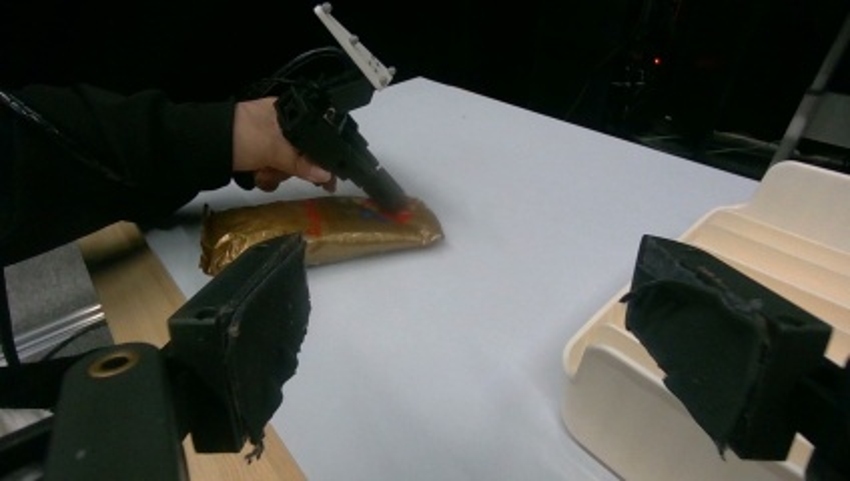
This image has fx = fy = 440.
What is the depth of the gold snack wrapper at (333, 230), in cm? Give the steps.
Actual size ≈ 19.6 cm
Endpoints: (201, 242), (438, 221)
Size in pixels = sqrt((438 - 201)^2 + (242 - 221)^2) = 238 px
Depth = focal length * actual size / size in pixels = 440 * 19.6 / 238 = 36.2 cm
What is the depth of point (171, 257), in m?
0.377
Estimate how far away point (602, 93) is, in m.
1.575
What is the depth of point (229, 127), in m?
0.341
